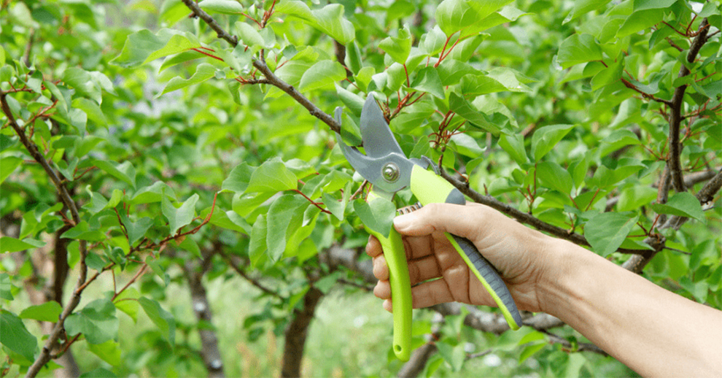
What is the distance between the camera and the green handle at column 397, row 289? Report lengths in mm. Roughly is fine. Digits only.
476
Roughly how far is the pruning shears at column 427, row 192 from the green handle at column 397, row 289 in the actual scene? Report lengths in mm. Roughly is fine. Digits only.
79
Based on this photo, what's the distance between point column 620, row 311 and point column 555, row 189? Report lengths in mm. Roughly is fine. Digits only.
123
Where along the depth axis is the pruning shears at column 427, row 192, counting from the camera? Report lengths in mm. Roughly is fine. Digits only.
461
